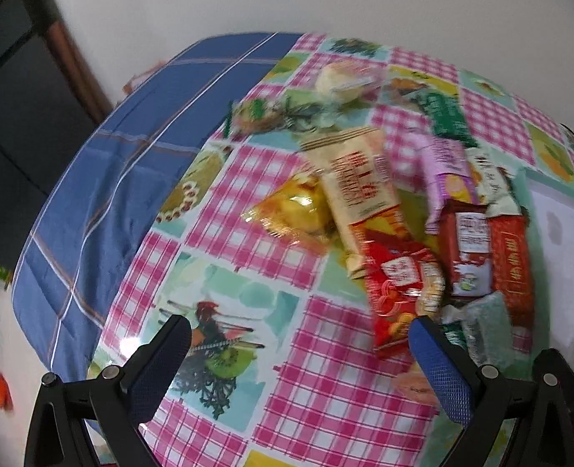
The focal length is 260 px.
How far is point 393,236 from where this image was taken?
16.6cm

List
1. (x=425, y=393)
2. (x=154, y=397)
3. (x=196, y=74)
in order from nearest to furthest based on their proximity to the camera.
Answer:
(x=154, y=397), (x=425, y=393), (x=196, y=74)

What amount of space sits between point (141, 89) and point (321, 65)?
347 millimetres

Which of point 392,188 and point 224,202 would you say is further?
point 224,202

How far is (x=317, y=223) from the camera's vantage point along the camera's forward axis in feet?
0.58

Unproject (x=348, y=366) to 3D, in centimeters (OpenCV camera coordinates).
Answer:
(4.3, 9.3, 15.9)

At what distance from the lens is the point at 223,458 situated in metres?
0.13

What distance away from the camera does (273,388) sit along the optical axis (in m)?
0.16

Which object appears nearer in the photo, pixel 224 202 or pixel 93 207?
pixel 224 202

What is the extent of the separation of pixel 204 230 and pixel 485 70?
0.54 metres

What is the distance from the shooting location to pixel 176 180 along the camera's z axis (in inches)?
10.11

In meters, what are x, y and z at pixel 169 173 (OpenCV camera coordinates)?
(-0.133, -0.068, 0.263)

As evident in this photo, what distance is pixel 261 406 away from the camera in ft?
0.49

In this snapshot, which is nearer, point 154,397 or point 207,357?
point 154,397

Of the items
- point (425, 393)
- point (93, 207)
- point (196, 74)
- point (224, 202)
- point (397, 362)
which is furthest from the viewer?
point (196, 74)

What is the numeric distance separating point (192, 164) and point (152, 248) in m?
0.10

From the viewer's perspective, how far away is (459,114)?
227mm

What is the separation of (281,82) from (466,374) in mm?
376

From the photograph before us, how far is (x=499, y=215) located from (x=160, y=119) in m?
0.44

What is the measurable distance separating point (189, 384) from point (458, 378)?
180 millimetres

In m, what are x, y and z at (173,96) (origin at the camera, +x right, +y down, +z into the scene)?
(-0.189, -0.227, 0.350)

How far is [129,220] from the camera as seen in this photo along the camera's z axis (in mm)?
241

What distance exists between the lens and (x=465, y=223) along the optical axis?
0.526ft
